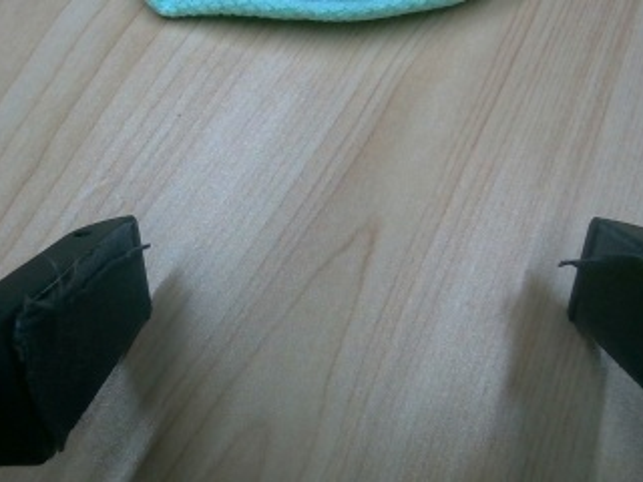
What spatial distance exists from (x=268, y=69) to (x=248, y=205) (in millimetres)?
43

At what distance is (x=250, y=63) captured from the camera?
0.12 m

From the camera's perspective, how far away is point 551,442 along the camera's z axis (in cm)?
8.5

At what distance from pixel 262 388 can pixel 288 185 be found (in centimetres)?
4.8

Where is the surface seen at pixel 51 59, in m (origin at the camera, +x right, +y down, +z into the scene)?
(-0.078, -0.052, 0.125)

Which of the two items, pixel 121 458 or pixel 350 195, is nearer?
pixel 121 458

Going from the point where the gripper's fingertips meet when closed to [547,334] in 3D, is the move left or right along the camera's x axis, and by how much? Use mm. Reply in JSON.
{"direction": "right", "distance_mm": 38}

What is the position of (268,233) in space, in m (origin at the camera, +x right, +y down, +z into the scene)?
(-0.012, -0.002, 0.103)

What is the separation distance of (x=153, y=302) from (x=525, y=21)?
0.431ft

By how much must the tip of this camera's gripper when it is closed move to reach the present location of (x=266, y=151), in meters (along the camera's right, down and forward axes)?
(-0.025, -0.025, 0.000)

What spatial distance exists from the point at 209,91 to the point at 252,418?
0.278ft

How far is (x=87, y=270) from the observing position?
0.226ft

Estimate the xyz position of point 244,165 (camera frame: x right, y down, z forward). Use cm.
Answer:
(-1.9, -1.9, 11.0)

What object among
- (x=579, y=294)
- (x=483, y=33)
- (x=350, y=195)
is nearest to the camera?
(x=579, y=294)

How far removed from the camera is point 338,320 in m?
0.10

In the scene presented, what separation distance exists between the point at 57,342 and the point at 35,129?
0.258 feet

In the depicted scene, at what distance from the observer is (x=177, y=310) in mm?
96

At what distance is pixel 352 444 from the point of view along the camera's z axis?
8.5 centimetres

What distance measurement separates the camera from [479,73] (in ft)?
0.40

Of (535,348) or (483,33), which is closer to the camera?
(535,348)

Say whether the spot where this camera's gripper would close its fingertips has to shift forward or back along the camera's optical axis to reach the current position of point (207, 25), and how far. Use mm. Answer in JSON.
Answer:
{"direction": "forward", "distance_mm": 18}

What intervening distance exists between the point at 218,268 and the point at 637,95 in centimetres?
12.2

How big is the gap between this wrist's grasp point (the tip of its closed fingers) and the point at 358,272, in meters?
0.01

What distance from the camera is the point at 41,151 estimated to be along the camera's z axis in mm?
112

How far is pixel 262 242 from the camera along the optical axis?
0.10m

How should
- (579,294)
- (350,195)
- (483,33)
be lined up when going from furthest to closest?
(483,33) → (350,195) → (579,294)

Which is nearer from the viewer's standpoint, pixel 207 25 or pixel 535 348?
pixel 535 348
